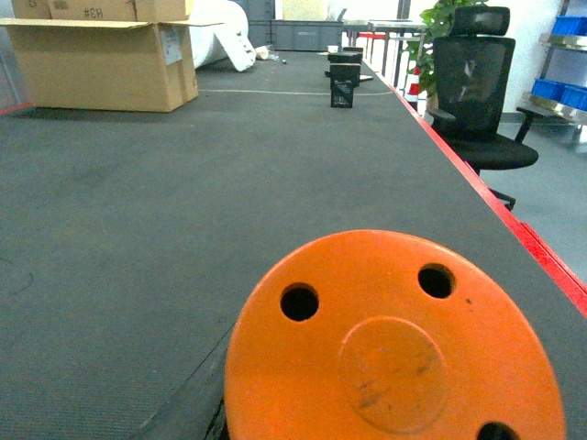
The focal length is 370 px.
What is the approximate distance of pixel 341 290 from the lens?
78 mm

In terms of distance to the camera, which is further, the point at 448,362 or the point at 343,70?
the point at 343,70

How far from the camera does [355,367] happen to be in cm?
7.1

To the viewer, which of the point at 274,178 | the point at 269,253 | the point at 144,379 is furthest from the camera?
the point at 274,178

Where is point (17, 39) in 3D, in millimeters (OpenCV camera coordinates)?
(-817, -549, 1070)

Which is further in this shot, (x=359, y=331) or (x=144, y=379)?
(x=144, y=379)

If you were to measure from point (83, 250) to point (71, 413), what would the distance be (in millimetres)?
256

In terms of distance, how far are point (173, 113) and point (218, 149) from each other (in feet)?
1.278

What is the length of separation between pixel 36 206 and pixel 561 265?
2.645 feet

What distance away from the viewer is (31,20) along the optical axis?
98.0 cm

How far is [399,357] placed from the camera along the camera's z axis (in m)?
0.071

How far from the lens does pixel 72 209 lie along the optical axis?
0.605 m

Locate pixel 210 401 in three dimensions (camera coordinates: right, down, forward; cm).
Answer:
(-1.8, 3.4, 7.3)

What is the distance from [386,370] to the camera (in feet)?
0.228

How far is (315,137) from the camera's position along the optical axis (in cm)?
96.3

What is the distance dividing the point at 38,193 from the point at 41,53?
687 mm

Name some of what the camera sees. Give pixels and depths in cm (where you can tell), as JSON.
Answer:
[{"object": "black office chair", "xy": [472, 86]}, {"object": "round orange cap", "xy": [394, 349], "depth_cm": 7.1}, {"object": "plant", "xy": [439, 27]}]

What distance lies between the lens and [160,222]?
1.870ft
